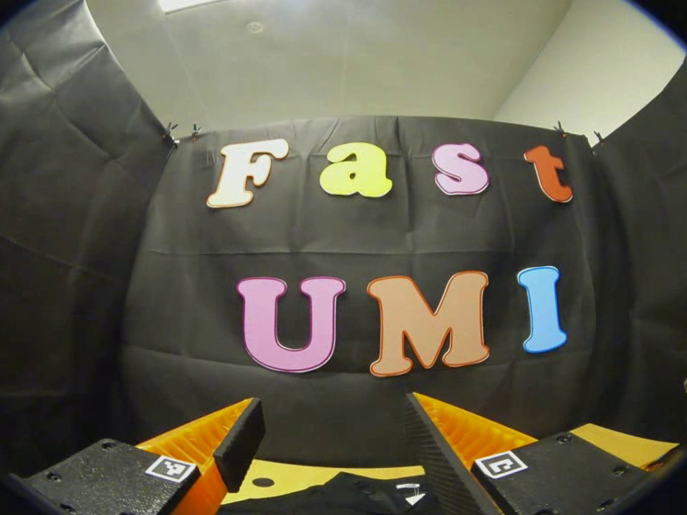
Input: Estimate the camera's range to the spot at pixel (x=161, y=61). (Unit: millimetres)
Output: About 1270 millimetres
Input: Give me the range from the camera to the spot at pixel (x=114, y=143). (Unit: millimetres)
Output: About 604 millimetres
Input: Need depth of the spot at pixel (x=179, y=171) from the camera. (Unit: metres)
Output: About 0.951 metres
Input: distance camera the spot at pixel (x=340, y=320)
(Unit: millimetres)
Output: About 735 millimetres
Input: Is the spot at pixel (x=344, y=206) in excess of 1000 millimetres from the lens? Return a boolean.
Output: False
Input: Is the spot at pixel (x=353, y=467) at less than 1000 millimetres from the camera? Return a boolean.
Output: True
